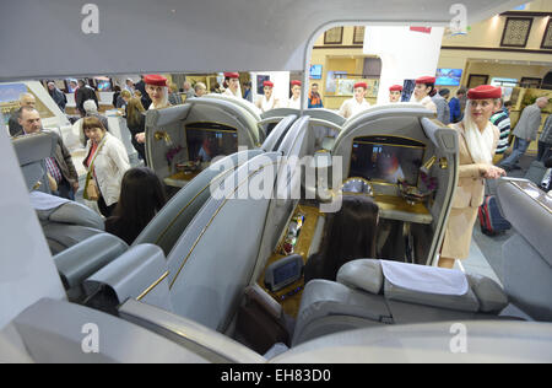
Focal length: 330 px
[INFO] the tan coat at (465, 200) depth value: 2.35 m
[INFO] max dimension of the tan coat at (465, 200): 1.01 m
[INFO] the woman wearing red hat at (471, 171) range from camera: 2.23 m
